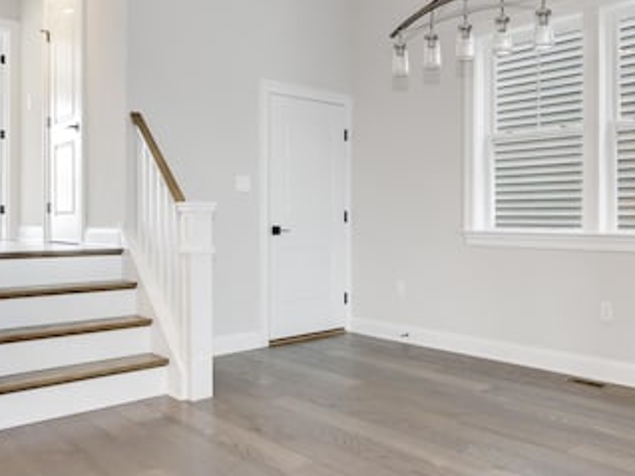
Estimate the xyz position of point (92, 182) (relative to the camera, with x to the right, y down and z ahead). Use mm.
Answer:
(-1647, -417, 5011)

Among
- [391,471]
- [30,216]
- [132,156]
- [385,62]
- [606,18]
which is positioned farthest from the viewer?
[30,216]

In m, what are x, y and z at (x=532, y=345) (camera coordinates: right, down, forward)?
(1.49, 0.74, 4.29)

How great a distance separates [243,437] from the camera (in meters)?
3.18

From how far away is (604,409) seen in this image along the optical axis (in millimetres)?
3358

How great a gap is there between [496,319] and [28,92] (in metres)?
4.91

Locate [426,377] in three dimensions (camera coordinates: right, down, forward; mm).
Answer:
(724, 908, 4146)

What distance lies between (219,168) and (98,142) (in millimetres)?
877

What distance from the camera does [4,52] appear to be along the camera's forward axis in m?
6.61

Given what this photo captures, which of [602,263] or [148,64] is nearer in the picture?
[602,263]

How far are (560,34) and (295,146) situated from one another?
2.27 m

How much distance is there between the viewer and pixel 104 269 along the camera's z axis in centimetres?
446

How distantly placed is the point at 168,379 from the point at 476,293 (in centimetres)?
222

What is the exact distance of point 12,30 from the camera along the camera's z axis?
21.7 feet

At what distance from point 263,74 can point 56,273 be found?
7.08 ft

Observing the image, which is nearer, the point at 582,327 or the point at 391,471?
the point at 391,471

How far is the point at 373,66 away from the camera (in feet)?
18.1

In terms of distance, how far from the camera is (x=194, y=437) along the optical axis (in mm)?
3215

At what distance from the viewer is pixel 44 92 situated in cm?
598

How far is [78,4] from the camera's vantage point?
5.23 metres

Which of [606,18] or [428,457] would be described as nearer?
[428,457]

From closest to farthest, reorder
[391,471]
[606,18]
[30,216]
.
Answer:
[391,471]
[606,18]
[30,216]

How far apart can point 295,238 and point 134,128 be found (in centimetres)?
156
